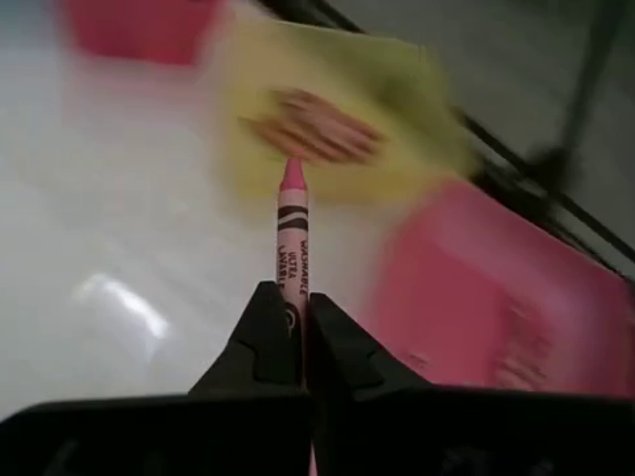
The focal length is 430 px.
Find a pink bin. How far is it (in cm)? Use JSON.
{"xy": [150, 31], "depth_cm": 32.4}
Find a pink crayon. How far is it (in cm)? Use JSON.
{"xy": [294, 277], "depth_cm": 9.8}
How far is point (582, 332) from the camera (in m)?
0.293
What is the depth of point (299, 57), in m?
0.388
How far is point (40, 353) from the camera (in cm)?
22.2
